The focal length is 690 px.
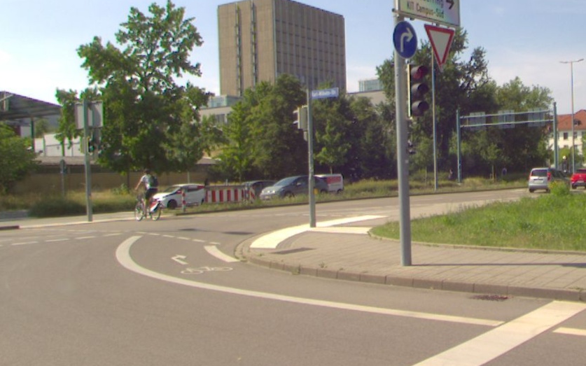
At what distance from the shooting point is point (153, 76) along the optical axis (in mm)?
58057

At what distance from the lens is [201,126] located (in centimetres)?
5652

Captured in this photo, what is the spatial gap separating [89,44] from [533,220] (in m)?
45.1

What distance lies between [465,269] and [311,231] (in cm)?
736

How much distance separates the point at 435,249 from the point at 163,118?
137ft

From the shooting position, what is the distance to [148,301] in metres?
9.51

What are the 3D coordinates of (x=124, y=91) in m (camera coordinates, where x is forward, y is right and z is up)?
(52.19, -11.80, 6.34)

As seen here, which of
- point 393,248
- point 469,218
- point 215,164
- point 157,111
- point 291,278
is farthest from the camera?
point 215,164

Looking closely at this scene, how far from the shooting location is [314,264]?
11944 mm

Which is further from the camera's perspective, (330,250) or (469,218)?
(469,218)

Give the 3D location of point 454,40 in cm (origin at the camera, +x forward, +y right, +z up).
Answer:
(1141, 275, 234)

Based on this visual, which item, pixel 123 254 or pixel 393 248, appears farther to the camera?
pixel 123 254

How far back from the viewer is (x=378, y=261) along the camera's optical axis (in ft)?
38.6

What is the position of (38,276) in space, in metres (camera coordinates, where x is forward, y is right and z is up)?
(12.14, -4.08, -1.48)

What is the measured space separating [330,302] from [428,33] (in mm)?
4810

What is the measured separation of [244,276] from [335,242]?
379cm

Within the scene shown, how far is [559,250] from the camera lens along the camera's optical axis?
37.2 ft

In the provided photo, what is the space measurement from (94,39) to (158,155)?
9144mm

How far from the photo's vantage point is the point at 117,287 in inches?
426

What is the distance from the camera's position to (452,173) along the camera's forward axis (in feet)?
254

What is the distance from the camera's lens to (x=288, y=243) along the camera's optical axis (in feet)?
50.9

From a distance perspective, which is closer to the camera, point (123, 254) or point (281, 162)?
point (123, 254)

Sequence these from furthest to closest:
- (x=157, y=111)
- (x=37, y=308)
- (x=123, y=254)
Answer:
(x=157, y=111)
(x=123, y=254)
(x=37, y=308)
